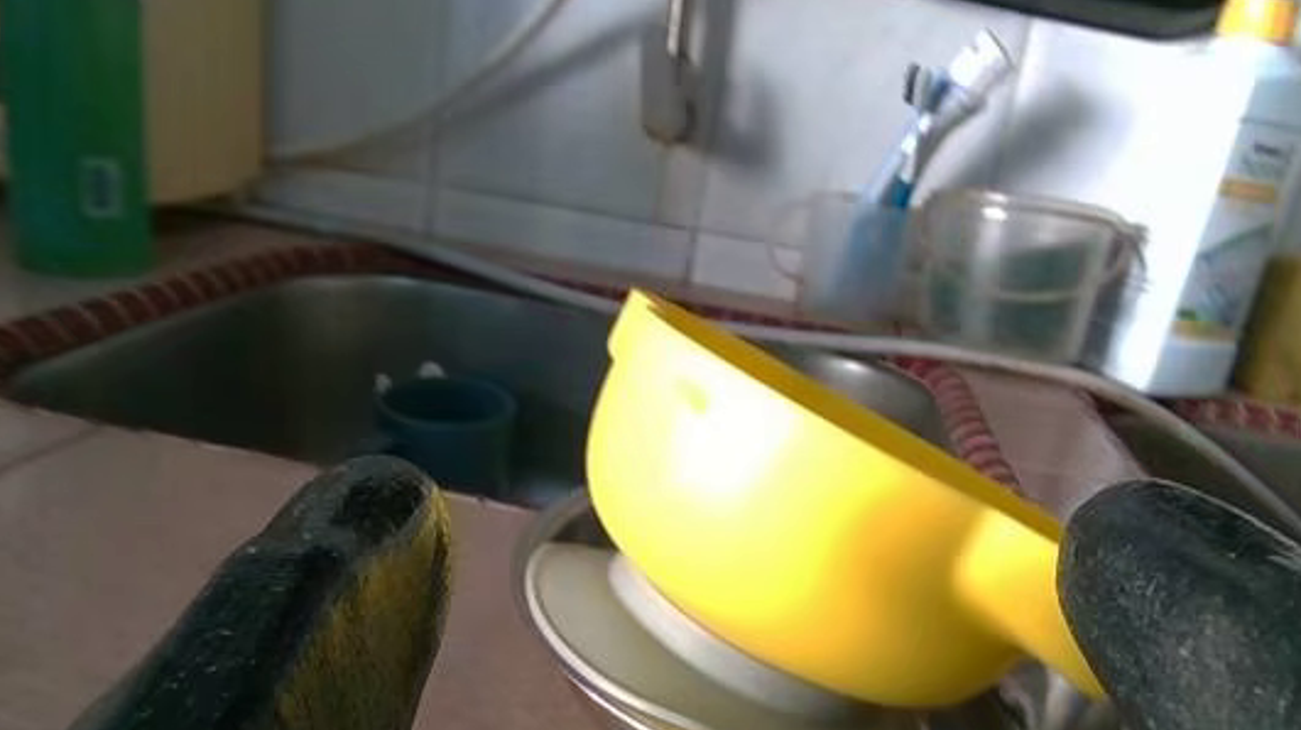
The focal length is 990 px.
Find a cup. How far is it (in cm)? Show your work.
Location: (444, 427)
Edges: (376, 422), (510, 441)
Span in pixels = √((510 − 376)² + (441 − 422)²) = 135 px
Physical span ≈ 7.6 cm
Distance from the camera = focal length × physical span ÷ span in pixels = 990 × 7.6 ÷ 135 = 55.7 cm
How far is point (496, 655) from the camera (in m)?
0.243
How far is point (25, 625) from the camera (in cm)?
22.3
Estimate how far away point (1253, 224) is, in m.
0.569
